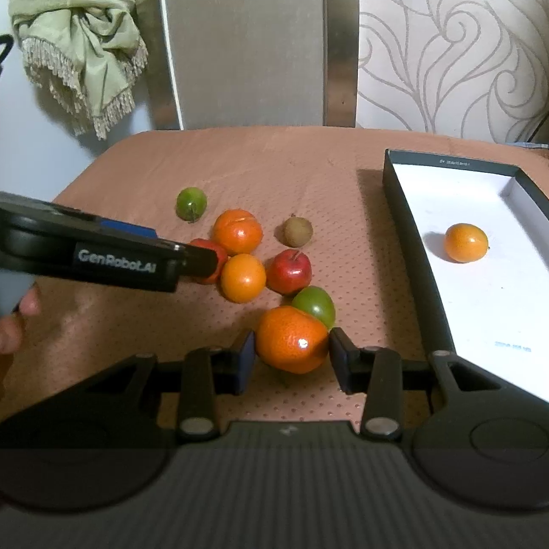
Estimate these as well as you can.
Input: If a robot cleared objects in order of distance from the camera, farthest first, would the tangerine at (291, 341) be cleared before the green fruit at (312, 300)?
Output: no
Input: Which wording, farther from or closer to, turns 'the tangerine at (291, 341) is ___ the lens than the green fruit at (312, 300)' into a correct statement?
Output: closer to
